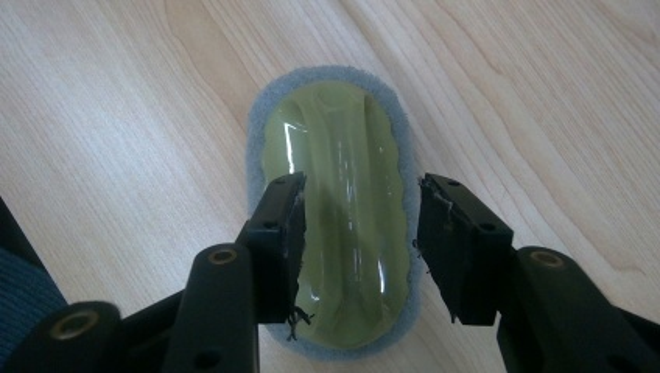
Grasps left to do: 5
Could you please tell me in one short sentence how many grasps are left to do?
There are 5 grasps left to do.
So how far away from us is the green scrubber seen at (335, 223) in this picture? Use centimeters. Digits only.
13.2
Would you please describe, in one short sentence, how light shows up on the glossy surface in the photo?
The light makes bright white reflections on the glossy surface.
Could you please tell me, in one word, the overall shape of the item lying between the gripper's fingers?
Oval
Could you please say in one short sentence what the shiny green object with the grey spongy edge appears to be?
It appears to be a scrubber with a green plastic handle.
